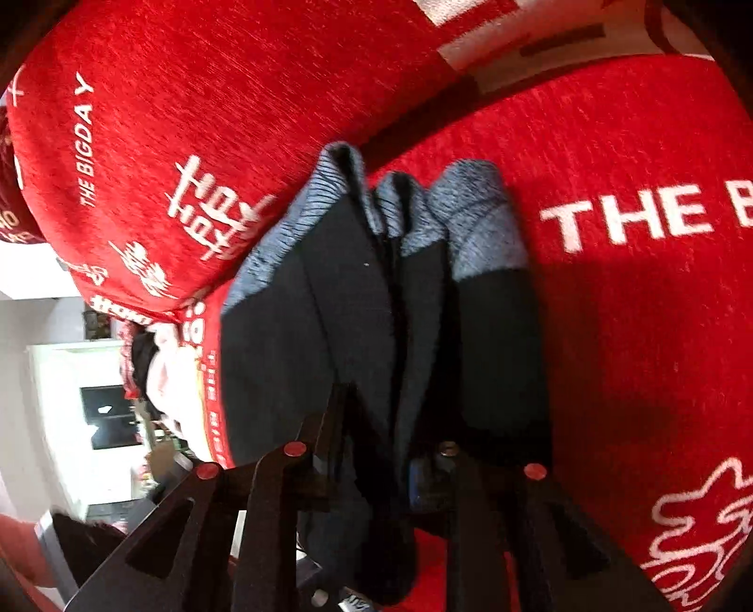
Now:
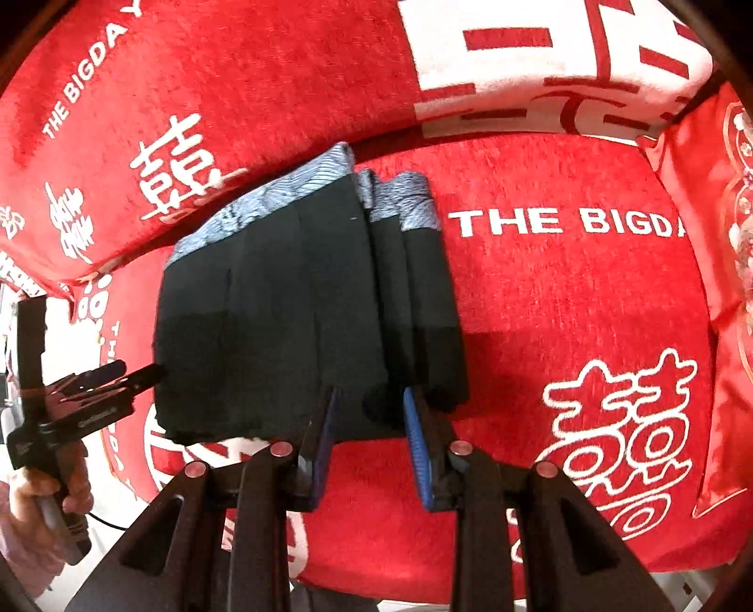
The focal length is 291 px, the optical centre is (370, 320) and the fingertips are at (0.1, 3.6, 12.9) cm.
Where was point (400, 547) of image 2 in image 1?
out of view
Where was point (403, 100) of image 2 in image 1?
[418, 51]
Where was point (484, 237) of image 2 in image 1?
[600, 250]
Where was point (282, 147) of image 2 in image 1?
[298, 161]
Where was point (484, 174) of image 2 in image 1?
[582, 137]
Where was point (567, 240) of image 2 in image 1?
[720, 246]
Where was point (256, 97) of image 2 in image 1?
[238, 117]
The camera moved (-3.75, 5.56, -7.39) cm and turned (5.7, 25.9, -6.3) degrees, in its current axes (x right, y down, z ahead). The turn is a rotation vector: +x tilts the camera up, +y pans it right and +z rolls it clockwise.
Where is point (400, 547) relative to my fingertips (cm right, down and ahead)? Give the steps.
Match in image 1: out of view, so can't triangulate
Depth by eye ≈ 18.3 cm
Right of the camera ≈ 2.5 cm
Down from the camera ≈ 18.5 cm
From the fingertips = (right, down, depth) − fingertips = (2.5, 18.5, 18.3) − (0.1, 3.6, 12.9) = (2.4, 14.9, 5.4) cm
Would closing now pinch that exact spot? no
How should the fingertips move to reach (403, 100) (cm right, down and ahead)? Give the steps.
Match in image 1: (418, 51)
Lens distortion: too large to triangulate
Depth by eye ≈ 19.3 cm
Right of the camera ≈ 2.8 cm
Down from the camera ≈ -18.6 cm
From the fingertips = (right, down, depth) − fingertips = (2.8, -18.6, 19.3) − (0.1, 3.6, 12.9) = (2.7, -22.2, 6.4) cm
Would closing now pinch that exact spot? no
